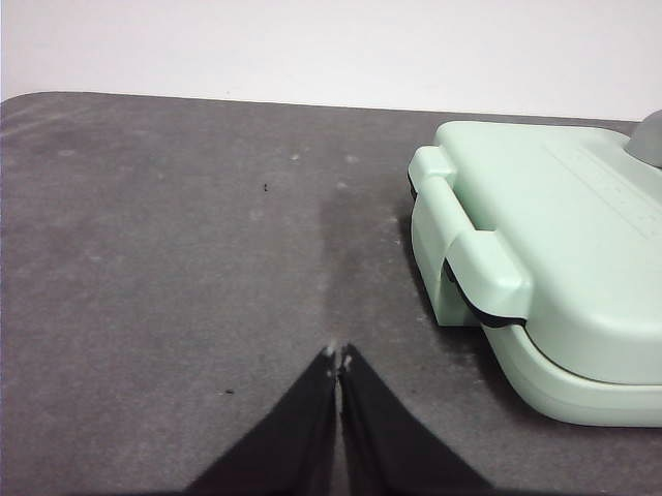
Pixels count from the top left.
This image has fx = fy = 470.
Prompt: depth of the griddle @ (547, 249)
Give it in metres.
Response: roughly 0.230 metres

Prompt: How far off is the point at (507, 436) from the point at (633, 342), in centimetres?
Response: roughly 8.6 centimetres

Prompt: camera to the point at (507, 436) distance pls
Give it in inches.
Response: roughly 9.5 inches

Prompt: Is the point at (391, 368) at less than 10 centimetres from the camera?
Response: nope

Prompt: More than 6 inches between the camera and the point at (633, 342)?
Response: yep

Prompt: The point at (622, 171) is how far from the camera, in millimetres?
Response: roughly 320 millimetres

